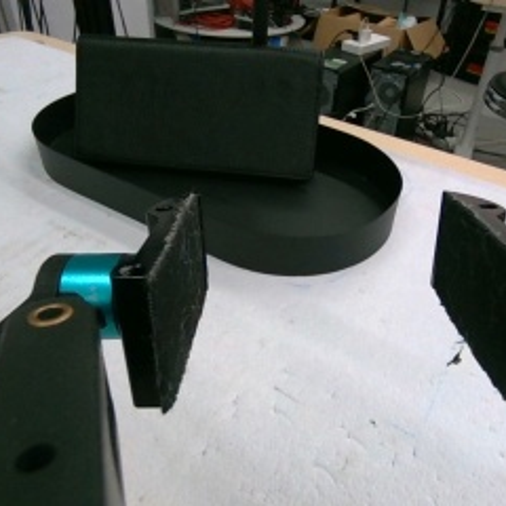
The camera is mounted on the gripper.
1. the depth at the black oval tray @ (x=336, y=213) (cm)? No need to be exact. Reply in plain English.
The black oval tray @ (x=336, y=213) appears at a camera distance of 33cm.
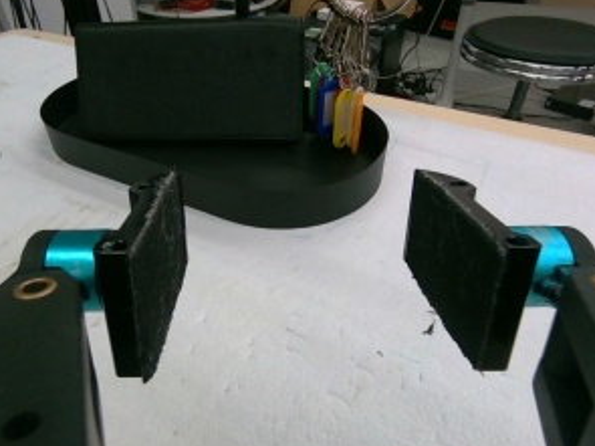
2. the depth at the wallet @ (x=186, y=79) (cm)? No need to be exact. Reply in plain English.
The wallet @ (x=186, y=79) appears at a camera distance of 35cm.
